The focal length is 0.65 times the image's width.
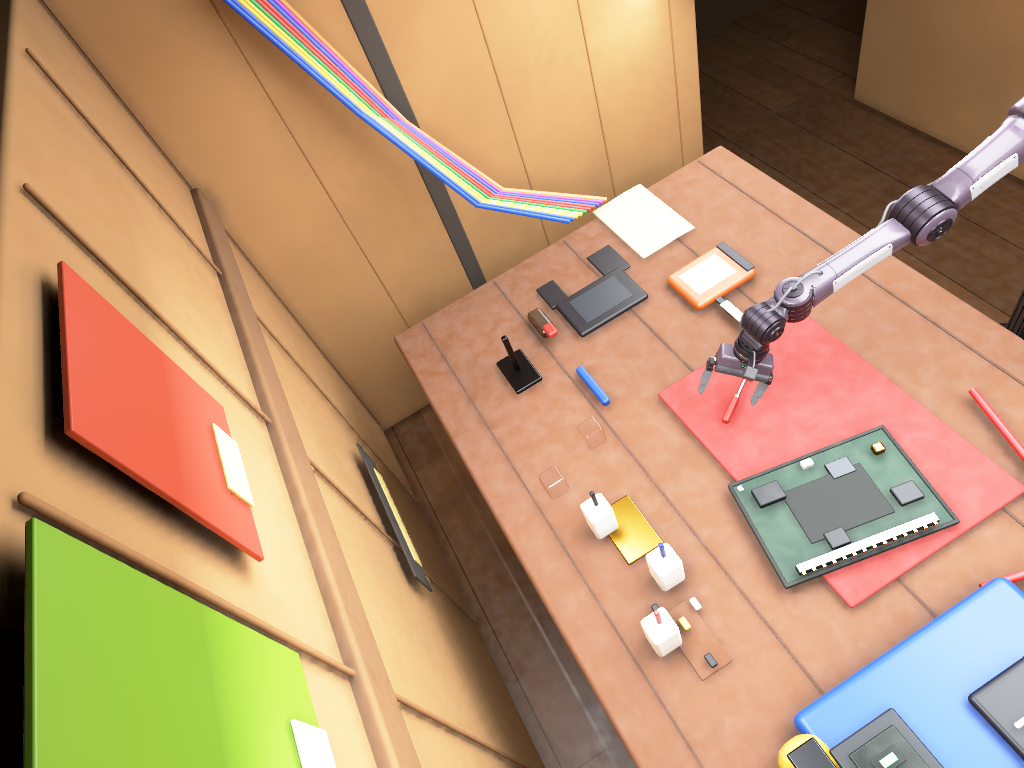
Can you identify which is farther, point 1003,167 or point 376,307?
point 376,307

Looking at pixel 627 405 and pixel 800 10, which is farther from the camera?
pixel 800 10

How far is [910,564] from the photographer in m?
1.264

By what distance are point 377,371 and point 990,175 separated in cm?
198.1

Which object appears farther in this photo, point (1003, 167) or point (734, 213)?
point (734, 213)

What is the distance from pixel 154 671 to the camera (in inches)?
19.57

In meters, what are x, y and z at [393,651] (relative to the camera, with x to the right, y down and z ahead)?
(-0.210, 0.474, 1.193)

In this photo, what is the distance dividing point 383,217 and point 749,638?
63.53 inches

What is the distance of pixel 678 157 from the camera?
8.510ft

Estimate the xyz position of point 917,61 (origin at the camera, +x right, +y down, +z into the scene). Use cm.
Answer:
(170.0, -135.2, 282.2)

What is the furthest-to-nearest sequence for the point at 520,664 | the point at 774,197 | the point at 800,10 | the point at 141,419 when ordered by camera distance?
the point at 800,10 > the point at 520,664 > the point at 774,197 > the point at 141,419

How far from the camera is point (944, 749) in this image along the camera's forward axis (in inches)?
41.75

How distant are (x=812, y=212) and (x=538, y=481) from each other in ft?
3.516

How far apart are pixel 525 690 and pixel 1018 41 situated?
282.7cm

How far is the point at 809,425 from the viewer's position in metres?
1.480

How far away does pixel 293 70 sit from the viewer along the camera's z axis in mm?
1773

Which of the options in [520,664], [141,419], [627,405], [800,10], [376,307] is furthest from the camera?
[800,10]

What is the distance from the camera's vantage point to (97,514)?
23.44 inches

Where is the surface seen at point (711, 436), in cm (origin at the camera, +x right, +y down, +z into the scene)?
(45.3, 11.9, 152.9)

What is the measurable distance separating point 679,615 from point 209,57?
1.698m

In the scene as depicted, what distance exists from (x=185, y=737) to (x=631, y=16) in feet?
7.356

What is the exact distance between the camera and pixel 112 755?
1.358 ft

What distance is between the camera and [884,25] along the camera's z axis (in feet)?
9.416
